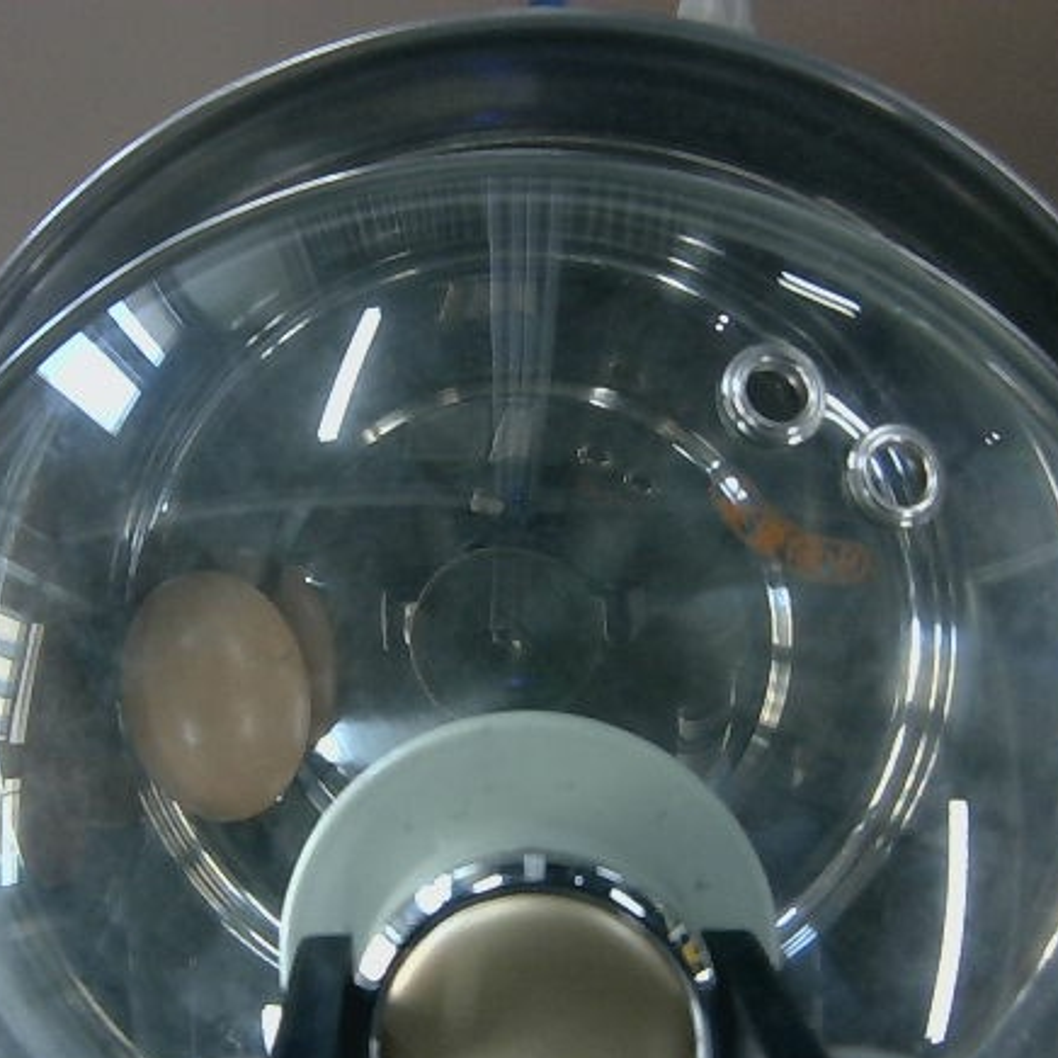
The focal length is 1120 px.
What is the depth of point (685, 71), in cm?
18.9
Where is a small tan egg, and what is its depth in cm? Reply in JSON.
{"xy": [217, 685], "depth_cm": 24.9}
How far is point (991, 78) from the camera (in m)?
0.299
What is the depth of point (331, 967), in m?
0.144
